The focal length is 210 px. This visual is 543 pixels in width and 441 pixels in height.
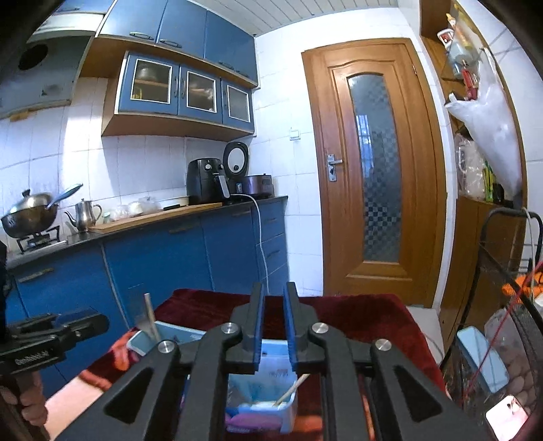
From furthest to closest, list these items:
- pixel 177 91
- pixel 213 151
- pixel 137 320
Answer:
1. pixel 213 151
2. pixel 177 91
3. pixel 137 320

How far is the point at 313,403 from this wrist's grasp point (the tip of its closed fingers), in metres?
0.20

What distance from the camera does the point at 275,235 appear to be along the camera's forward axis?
57.85 inches

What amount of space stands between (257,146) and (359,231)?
3.299 ft

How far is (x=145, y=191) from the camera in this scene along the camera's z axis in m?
1.10

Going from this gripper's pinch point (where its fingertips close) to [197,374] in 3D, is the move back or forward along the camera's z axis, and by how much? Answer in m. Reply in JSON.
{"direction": "back", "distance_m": 0.078}

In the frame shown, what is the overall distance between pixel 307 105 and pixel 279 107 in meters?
0.23

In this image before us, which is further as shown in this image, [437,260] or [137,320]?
[437,260]

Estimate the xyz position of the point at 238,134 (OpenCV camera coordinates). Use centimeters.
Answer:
(-25.8, -78.6, 146.2)

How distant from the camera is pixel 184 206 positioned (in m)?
1.06

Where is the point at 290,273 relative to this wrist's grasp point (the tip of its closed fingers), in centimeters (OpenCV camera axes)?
(14.7, 27.5, 154.8)

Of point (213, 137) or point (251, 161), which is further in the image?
point (251, 161)

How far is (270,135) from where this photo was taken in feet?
4.82

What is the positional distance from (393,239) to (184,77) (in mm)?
1652

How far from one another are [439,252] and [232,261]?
1.29 metres

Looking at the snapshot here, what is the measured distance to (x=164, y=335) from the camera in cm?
22.9

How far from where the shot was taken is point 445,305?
2.894ft

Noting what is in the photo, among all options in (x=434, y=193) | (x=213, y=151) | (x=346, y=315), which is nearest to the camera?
(x=346, y=315)

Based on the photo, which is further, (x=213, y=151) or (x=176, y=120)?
(x=213, y=151)

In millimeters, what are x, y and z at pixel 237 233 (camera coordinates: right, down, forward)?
(-189, -14, 1124)

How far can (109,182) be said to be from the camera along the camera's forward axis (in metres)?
0.88

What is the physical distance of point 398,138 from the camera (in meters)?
1.01

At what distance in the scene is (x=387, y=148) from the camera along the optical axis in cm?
107.0

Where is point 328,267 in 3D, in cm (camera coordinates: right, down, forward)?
(40.6, 23.2, 145.7)

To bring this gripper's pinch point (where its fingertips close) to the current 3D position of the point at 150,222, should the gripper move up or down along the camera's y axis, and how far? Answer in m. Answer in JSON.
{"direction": "up", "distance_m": 0.087}

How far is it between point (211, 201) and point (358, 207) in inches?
36.02

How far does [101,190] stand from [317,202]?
1.39 meters
